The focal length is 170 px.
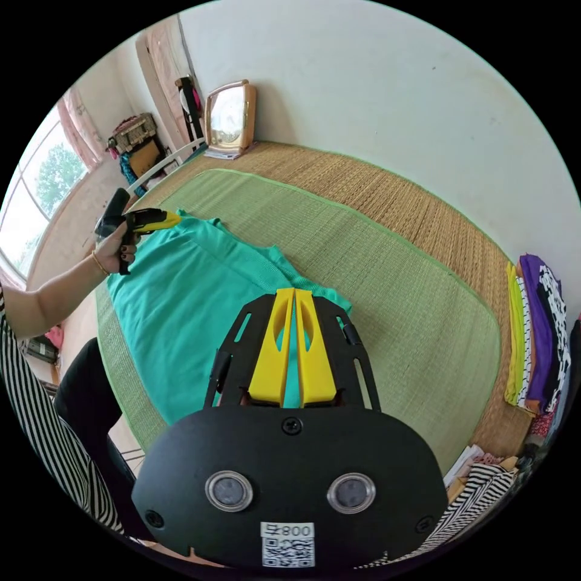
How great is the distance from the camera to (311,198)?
0.38 metres

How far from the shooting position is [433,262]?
283 millimetres

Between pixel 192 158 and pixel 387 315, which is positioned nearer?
pixel 387 315

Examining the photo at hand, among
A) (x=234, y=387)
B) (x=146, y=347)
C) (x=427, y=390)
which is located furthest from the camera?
(x=146, y=347)

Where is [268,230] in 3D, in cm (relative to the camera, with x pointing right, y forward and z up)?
(-5.3, 35.4, 14.3)

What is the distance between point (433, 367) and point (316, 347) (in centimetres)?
27.7

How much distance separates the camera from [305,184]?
16.08 inches

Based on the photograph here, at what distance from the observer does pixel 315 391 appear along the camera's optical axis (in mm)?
61

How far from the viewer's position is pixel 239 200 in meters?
0.41

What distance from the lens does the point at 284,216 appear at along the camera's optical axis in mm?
365

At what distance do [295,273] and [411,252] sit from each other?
24.8 centimetres

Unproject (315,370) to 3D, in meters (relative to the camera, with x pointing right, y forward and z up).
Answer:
(0.010, 0.068, -0.032)

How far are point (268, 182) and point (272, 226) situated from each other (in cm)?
19.5

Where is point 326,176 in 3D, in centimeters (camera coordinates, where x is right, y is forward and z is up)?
(9.8, 41.6, 34.5)

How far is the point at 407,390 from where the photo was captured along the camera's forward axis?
0.673 ft

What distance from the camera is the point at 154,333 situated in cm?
28.2

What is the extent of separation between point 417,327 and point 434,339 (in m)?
0.04

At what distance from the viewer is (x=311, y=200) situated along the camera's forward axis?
0.38 metres

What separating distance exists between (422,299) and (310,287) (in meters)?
0.21

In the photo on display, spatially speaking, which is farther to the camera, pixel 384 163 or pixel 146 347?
pixel 384 163

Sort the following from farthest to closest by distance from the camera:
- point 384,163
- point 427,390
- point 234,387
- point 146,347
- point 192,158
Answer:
point 192,158 → point 384,163 → point 146,347 → point 427,390 → point 234,387

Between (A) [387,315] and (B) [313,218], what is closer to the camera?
(A) [387,315]

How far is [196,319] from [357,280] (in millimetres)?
299
